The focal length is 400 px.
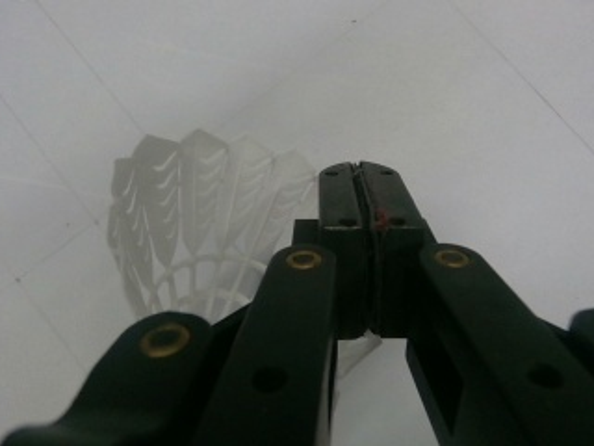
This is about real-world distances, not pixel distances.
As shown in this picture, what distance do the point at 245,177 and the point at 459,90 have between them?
84 mm

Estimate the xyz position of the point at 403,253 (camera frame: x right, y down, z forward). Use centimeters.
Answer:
(2.2, 0.6, 8.1)

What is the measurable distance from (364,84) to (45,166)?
0.115 m

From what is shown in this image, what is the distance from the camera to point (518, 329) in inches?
2.26

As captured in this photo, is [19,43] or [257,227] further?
[19,43]

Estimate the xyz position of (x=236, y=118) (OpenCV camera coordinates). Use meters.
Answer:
(-0.021, -0.037, 0.146)

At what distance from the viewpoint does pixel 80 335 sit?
136 mm

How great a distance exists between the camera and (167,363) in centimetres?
5.8

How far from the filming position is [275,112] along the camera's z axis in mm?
145

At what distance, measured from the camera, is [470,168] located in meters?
0.138

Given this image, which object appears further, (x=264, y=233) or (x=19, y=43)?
(x=19, y=43)

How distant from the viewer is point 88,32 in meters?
0.154

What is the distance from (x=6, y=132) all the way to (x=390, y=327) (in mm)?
147

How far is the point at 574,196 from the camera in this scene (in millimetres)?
135

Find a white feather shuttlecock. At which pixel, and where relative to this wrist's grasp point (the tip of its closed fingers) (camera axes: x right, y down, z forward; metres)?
(182, 223), offset (-0.050, 0.005, 0.024)

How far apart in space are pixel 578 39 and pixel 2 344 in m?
0.229

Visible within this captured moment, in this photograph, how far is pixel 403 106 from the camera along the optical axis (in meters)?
0.143
